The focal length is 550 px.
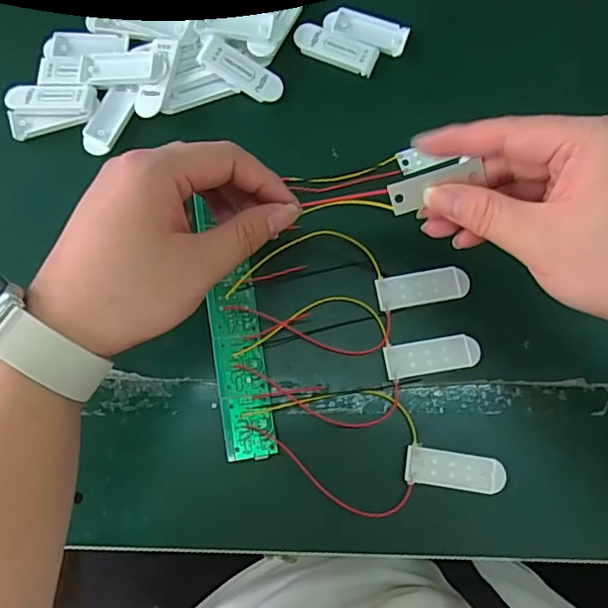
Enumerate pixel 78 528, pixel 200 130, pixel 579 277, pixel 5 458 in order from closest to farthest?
1. pixel 5 458
2. pixel 579 277
3. pixel 78 528
4. pixel 200 130

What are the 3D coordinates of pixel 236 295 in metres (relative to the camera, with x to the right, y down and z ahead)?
(-0.041, -0.005, 0.333)

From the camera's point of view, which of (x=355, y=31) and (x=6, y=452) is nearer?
(x=6, y=452)

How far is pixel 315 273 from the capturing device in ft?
1.13

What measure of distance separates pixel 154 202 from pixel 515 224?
15.8 centimetres

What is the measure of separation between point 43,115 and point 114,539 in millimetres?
271

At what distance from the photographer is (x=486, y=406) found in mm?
333

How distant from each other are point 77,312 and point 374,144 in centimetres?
22.7

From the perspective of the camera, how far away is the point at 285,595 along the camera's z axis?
1.163ft

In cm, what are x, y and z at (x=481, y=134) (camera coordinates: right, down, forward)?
(8.1, -7.7, 25.2)

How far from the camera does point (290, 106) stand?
1.225 ft

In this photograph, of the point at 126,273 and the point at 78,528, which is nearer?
the point at 126,273

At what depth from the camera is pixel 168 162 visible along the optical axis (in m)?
0.24

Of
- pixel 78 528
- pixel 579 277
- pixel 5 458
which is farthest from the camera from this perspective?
pixel 78 528

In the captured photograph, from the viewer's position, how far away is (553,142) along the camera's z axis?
23.4 centimetres

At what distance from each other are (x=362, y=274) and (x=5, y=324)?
202 millimetres

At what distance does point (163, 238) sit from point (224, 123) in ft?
0.53

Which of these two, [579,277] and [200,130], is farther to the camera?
[200,130]

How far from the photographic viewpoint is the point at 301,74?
0.38 meters

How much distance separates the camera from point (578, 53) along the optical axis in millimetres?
375

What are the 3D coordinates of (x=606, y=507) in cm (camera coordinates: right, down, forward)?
(18.6, 12.5, 34.0)

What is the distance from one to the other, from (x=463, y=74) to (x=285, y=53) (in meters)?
0.12

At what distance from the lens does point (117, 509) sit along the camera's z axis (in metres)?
0.32
